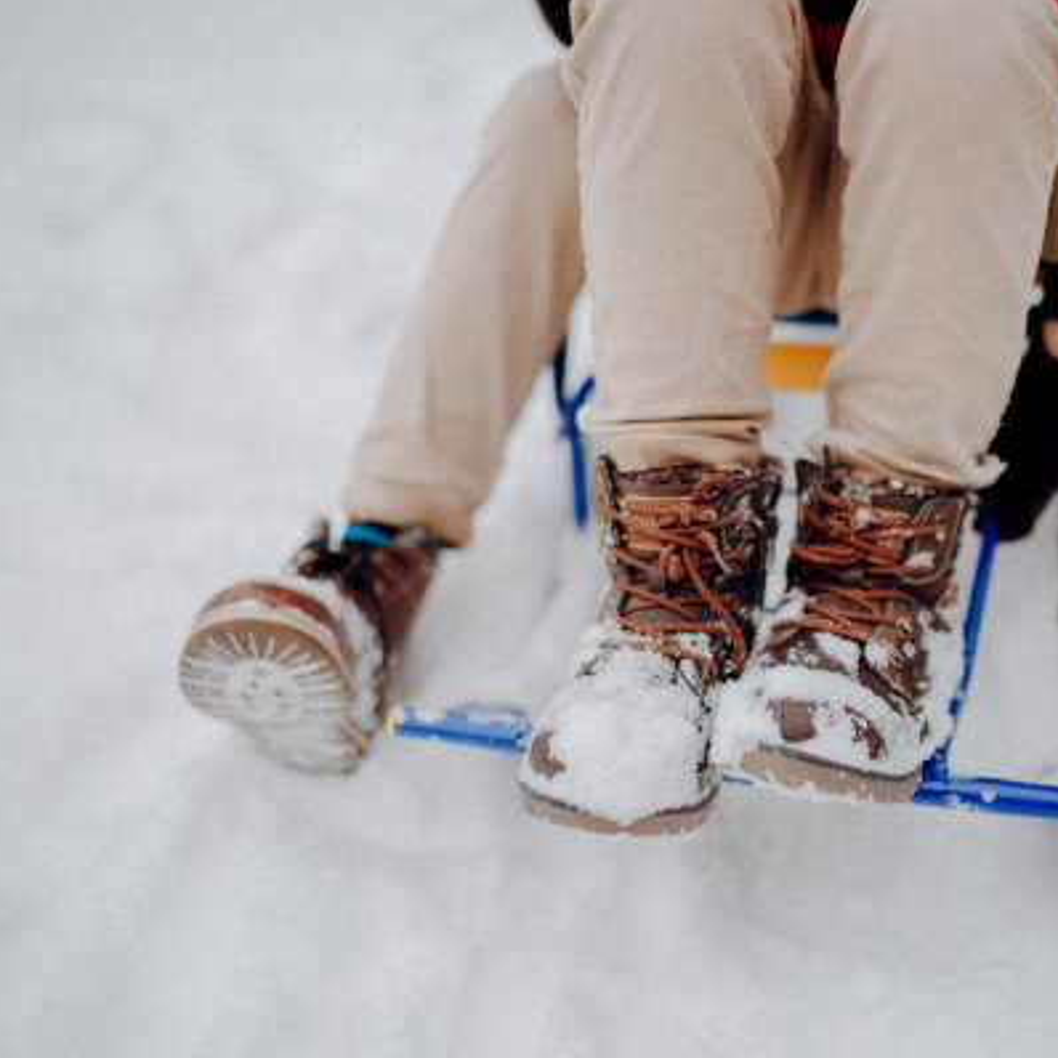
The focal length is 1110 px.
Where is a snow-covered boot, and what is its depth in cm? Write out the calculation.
Pixel: (655, 652)
Endpoints: (596, 830), (716, 471)
Size in pixels = sqrt((716 - 596)^2 + (830 - 471)^2) = 379 px
Physical size: about 23.6 cm
Distance from the camera = focal length * physical size / size in pixels = 1110 * 23.6 / 379 = 69.1 cm
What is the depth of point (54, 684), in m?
0.93
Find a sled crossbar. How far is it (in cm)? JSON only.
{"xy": [934, 774], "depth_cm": 71.6}
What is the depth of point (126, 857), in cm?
80.4
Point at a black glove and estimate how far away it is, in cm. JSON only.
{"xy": [1051, 434], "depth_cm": 81.4}
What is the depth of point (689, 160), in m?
0.66
